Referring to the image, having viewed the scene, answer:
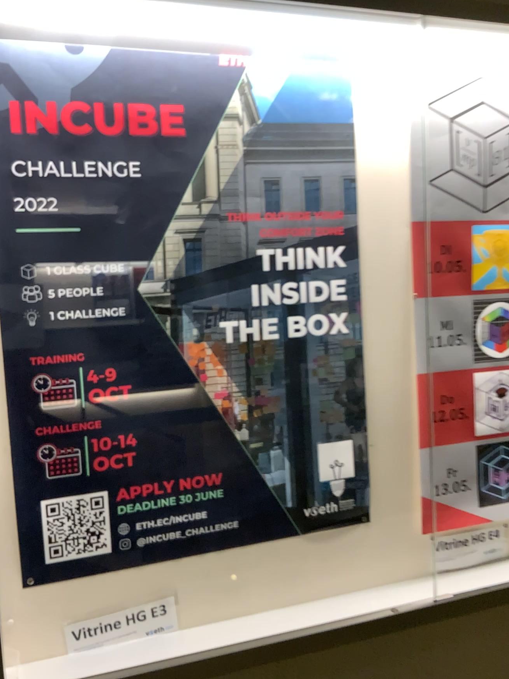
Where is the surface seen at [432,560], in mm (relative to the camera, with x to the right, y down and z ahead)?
(477, 591, 1695)

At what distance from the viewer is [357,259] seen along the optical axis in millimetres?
1548

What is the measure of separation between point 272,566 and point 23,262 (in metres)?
0.92

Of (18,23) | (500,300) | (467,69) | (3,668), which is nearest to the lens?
(18,23)

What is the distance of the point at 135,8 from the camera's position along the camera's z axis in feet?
4.03

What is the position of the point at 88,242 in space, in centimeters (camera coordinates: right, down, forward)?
(-36, -21, 134)

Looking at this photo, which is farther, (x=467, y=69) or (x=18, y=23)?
(x=467, y=69)

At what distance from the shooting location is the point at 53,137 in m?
1.30

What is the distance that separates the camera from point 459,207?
5.35 feet

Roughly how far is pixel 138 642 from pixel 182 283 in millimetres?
813

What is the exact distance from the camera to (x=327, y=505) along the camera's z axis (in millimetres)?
1572

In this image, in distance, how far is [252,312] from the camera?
1.47m

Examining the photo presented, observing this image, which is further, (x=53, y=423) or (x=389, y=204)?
(x=389, y=204)

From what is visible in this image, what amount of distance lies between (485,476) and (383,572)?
38cm

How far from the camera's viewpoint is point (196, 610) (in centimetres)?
149

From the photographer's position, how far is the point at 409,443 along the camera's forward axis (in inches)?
64.5

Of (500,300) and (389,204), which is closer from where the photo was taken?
(389,204)

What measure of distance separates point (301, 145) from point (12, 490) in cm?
101

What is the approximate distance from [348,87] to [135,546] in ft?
3.91

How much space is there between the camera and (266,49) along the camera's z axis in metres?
1.41

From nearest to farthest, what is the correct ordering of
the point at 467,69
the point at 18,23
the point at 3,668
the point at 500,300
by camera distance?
the point at 18,23
the point at 3,668
the point at 467,69
the point at 500,300

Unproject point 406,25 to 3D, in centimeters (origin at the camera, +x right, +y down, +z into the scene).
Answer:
(34, -70, 140)

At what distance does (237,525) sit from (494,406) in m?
0.77
